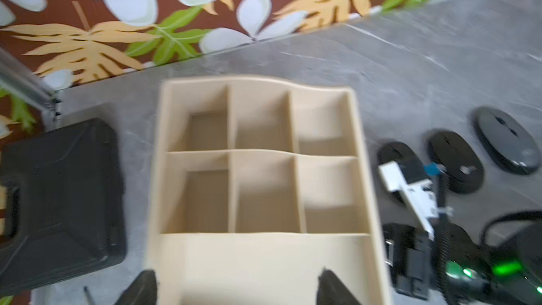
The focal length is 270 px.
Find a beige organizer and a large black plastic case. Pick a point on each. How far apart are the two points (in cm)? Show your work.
Beige organizer: at (280, 161), depth ~ 22.7 cm
Large black plastic case: at (59, 174), depth ~ 43.9 cm
Offset across the image ~ 32.6 cm
Depth offset = 43.9 - 22.7 = 21.2 cm
Distance = sqrt(offset across the image**2 + depth offset**2) = sqrt(32.6**2 + 21.2**2) = 38.9 cm
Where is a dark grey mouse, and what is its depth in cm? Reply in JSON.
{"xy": [511, 146], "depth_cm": 41.3}
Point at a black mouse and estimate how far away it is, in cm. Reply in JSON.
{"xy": [449, 151], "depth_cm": 42.5}
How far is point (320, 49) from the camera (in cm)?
54.5
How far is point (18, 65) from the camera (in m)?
0.51
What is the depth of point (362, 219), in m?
0.21
